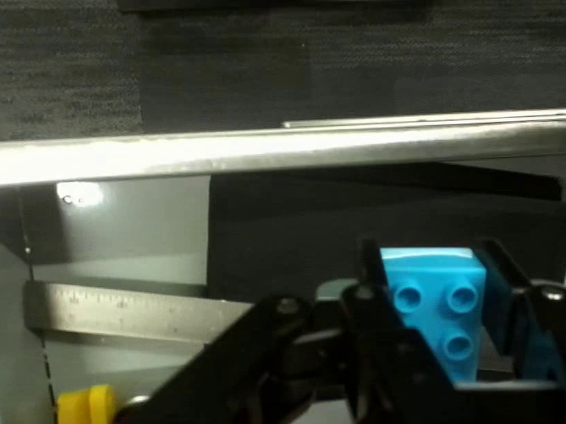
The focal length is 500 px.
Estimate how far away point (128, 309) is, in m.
0.299
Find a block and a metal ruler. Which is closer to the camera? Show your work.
Block: pixel (438, 295), depth: about 15.2 cm
Metal ruler: pixel (131, 310), depth: about 29.9 cm
Depths: 15.2 < 29.9
Closer: block
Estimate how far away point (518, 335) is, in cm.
13.7
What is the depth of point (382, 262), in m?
0.147
